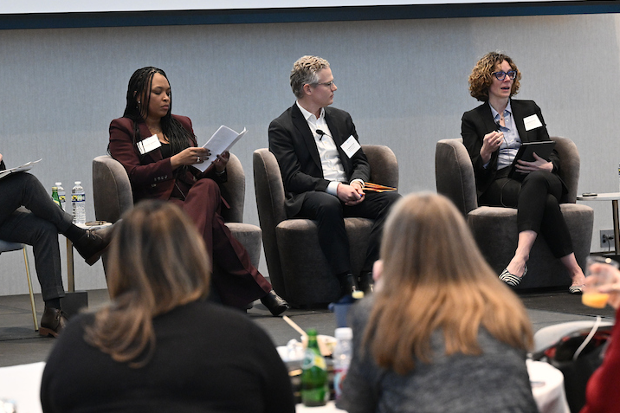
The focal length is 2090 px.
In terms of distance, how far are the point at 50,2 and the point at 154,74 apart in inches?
58.5

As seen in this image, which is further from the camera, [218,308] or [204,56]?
[204,56]

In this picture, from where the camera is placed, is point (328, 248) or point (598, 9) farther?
point (598, 9)

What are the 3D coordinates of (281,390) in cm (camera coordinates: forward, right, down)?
(377, -5, 33)

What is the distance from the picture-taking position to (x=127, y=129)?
31.8ft

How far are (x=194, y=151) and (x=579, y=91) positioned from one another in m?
4.78

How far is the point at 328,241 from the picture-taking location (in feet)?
32.2

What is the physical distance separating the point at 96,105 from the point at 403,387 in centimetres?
822

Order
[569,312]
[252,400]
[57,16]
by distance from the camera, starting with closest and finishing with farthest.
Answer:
1. [252,400]
2. [569,312]
3. [57,16]

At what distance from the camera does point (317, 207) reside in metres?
9.79

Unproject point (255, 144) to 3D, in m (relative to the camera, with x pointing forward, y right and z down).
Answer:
(12.41, -0.32, -0.37)

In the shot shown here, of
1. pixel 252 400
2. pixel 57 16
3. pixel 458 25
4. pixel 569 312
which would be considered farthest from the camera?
pixel 458 25

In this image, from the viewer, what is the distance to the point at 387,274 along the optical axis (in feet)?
12.6

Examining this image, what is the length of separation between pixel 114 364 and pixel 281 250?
6280 millimetres

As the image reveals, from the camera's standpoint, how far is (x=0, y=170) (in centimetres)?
983

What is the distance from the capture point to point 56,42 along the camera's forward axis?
11630 millimetres

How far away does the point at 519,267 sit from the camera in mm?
9912

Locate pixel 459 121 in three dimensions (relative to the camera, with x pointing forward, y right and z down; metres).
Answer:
(12.99, 0.93, -0.53)

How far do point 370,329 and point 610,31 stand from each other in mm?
10102

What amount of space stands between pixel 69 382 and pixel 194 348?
233mm

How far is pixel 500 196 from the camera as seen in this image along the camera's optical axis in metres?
10.5

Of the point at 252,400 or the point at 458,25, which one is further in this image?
the point at 458,25

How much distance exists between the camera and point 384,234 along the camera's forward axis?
12.9 ft
